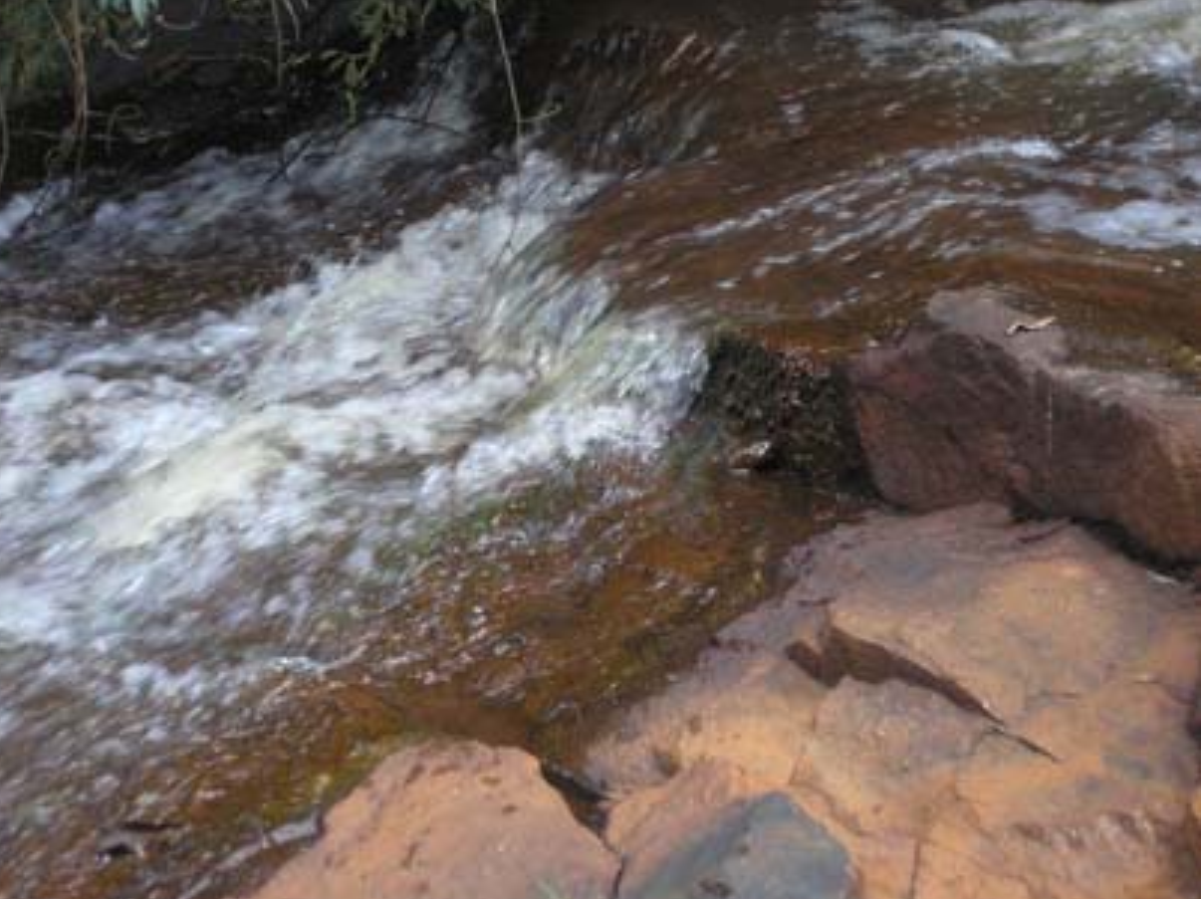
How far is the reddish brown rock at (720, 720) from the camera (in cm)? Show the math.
Endpoints: (588, 747), (809, 732)
Actual span ≈ 37.1 cm
Apparent span = √((809 - 588)² + (747 - 732)²) = 222 px
Focal length ≈ 1550 px
Depth = focal length × actual span / apparent span = 1550 × 37.1 / 222 = 259.0 cm
